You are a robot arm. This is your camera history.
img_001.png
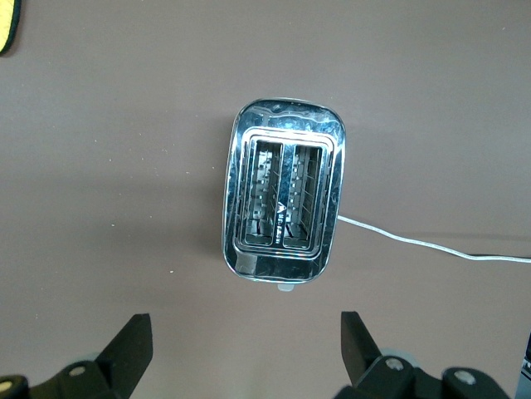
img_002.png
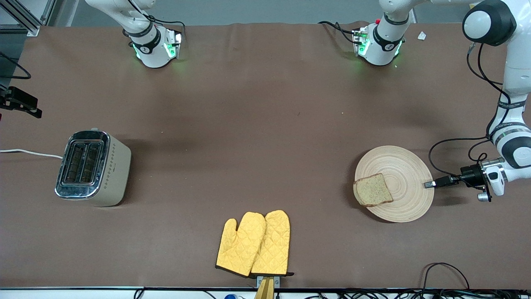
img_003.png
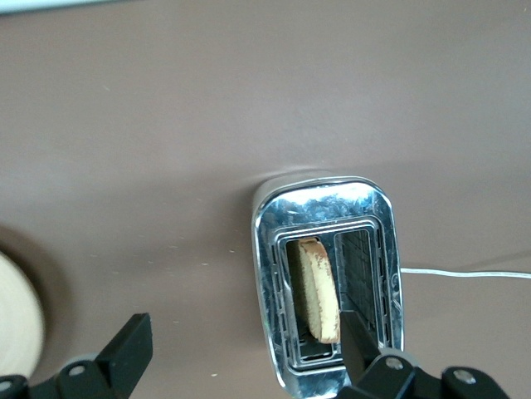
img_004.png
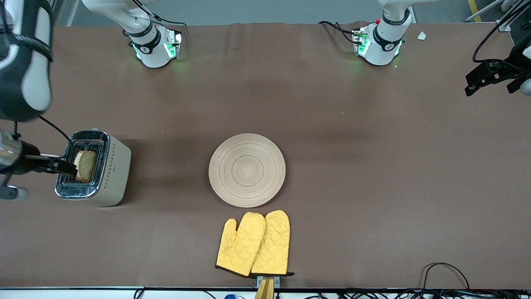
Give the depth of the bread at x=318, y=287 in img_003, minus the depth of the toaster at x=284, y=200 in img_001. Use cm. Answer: -10.3 cm
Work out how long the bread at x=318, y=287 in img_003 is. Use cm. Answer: 11.1 cm
